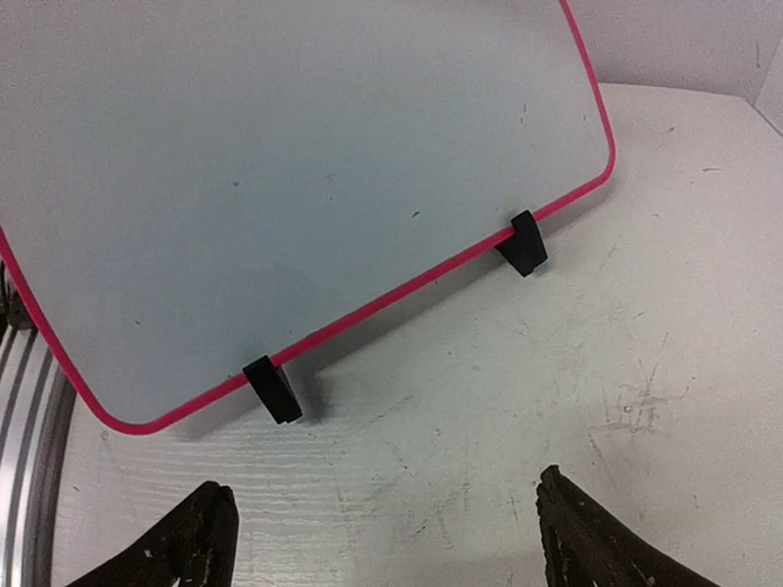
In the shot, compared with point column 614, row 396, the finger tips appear lower.
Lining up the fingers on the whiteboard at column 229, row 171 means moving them 0.07 meters left and 0.06 meters up.
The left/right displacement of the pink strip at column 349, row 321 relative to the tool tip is 0.02 meters left.
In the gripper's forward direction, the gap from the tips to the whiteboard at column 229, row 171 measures 0.11 meters.
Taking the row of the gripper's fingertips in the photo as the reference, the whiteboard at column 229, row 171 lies above it.
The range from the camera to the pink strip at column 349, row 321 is 0.20 meters.
